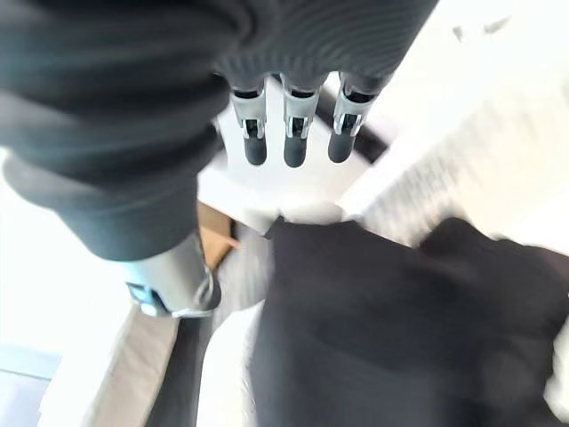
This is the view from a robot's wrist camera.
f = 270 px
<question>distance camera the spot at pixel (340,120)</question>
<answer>0.146 meters</answer>
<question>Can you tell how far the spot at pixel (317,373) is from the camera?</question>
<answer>0.179 meters</answer>
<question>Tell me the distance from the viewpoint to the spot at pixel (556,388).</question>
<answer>0.131 meters</answer>
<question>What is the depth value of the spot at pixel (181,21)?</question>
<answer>0.042 meters</answer>
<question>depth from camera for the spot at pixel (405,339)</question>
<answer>0.171 meters</answer>
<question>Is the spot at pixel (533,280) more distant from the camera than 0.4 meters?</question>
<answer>no</answer>
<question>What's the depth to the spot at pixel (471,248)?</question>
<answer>0.199 meters</answer>
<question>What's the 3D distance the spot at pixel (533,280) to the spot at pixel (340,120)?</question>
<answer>0.156 meters</answer>
